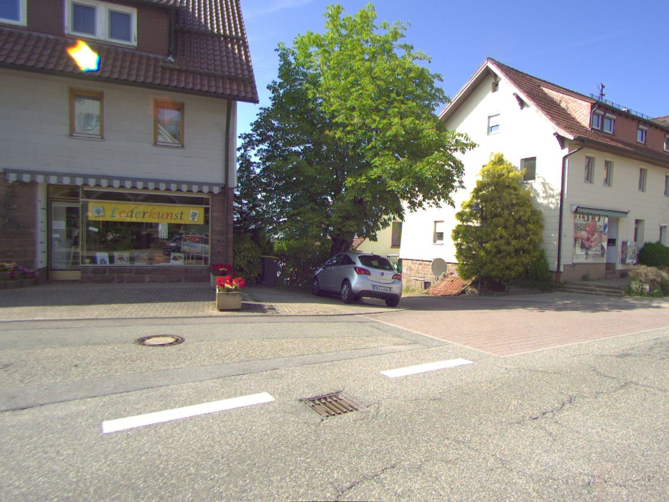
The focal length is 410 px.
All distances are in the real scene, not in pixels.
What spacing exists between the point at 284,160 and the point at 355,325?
7540 millimetres

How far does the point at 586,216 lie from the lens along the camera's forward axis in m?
21.3

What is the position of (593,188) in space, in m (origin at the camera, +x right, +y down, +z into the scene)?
(11.93, -2.75, 18.85)

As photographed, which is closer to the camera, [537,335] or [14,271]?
[537,335]

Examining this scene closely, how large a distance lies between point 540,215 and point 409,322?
1298cm

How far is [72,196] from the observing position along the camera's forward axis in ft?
39.0

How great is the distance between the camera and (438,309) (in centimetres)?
1040

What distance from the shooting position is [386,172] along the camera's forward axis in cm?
1219

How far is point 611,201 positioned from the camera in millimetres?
19772

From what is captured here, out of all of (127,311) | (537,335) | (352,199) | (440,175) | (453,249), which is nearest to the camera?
(537,335)

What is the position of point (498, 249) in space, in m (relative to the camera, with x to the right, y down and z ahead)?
(7.40, -0.07, 18.47)

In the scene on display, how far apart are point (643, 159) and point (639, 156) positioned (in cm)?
84

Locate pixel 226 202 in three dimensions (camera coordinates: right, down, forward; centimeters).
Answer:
(-333, -144, 1275)

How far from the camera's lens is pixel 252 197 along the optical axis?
16.1 metres

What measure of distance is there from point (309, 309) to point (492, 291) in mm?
12363

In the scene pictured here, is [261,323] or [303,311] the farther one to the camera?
[303,311]

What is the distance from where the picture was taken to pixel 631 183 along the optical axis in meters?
20.9

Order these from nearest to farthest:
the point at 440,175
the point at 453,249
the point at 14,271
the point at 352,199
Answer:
the point at 14,271, the point at 440,175, the point at 352,199, the point at 453,249

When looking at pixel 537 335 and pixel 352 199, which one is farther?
pixel 352 199

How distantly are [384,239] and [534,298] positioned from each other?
1651 cm

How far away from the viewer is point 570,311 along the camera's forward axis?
34.4ft

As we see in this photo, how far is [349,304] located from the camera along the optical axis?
33.0 ft

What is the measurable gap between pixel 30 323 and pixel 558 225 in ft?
60.2
